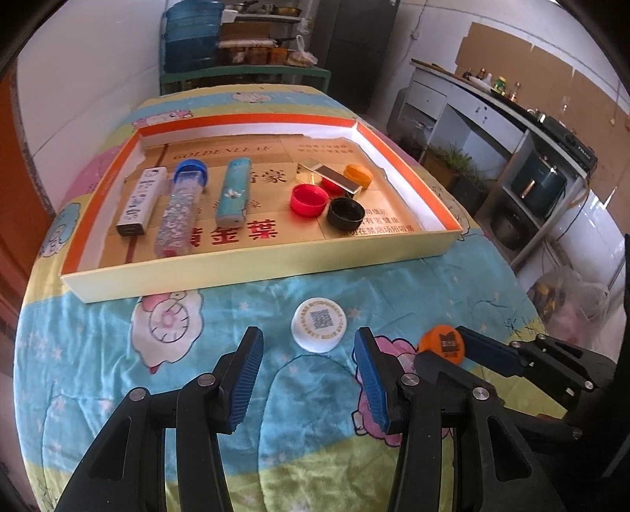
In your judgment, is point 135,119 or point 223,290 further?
point 135,119

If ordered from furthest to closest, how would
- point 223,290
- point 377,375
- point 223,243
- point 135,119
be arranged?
point 135,119, point 223,243, point 223,290, point 377,375

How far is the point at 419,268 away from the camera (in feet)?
0.600

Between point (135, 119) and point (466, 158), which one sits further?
point (466, 158)

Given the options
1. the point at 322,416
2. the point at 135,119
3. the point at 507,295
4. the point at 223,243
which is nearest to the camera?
the point at 322,416

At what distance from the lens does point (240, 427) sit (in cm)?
9.8

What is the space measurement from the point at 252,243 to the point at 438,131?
1.475 meters

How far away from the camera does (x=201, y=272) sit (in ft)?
0.414

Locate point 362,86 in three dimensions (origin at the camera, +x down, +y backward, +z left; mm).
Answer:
(-1761, -1799, -500)

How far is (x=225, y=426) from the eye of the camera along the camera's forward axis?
62 mm

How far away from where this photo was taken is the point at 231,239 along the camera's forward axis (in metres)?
0.166

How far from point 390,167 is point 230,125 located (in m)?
0.203

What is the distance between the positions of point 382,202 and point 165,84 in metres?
1.129

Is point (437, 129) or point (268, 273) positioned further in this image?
point (437, 129)

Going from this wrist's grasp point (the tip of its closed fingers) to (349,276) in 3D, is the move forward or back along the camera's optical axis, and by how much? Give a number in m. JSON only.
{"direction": "forward", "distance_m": 0.033}

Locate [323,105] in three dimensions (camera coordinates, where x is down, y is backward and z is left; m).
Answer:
(-0.356, -0.438, -0.027)

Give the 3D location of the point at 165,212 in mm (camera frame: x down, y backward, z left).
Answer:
(-39, -142, 100)

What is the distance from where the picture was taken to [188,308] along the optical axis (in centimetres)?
12.9

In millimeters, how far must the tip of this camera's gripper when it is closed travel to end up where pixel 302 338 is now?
7

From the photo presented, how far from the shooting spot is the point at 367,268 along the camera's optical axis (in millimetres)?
171

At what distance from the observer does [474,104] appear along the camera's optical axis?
79.9cm

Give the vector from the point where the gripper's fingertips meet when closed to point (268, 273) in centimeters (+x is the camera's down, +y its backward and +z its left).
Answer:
(-3.3, -1.6, 2.5)

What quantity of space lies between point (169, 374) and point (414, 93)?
171.8 centimetres

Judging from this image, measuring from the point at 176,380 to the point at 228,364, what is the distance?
48 millimetres

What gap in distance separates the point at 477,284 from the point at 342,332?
151mm

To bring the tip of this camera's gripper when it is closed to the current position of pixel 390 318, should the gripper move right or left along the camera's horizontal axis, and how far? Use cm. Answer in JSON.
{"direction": "right", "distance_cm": 5.2}

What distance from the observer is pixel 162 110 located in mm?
343
